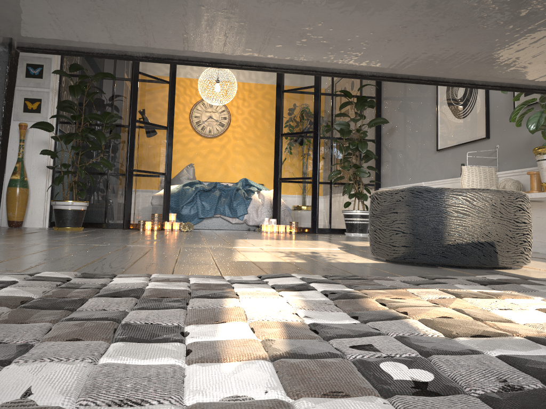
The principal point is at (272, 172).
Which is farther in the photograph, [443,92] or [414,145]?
[414,145]

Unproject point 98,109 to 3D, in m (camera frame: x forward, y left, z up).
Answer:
(5.58, 2.06, 0.74)

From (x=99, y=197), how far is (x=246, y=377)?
17.6 ft

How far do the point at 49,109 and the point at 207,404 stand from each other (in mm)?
5561

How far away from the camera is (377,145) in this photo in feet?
20.1

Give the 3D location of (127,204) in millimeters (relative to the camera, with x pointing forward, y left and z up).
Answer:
(5109, 1579, -346)

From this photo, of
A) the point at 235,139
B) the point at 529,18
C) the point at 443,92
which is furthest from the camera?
the point at 235,139

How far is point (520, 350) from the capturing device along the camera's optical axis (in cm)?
66

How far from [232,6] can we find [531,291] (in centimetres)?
111

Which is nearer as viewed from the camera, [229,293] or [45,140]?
[229,293]

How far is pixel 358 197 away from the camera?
5.86m

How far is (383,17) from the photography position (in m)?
0.61

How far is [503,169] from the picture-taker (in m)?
3.71

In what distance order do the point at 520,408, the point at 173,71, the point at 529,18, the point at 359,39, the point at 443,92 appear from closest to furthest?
the point at 520,408 < the point at 529,18 < the point at 359,39 < the point at 443,92 < the point at 173,71

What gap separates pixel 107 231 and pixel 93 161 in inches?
45.3

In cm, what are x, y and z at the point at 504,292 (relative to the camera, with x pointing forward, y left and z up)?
(120, -59, -31)

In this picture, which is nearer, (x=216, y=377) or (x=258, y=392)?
(x=258, y=392)

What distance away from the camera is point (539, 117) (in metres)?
2.82

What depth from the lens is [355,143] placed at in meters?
5.48

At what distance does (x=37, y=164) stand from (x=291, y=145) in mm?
2916

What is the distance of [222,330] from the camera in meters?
0.72

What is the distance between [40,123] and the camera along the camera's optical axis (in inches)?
180

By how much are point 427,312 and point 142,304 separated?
539 millimetres
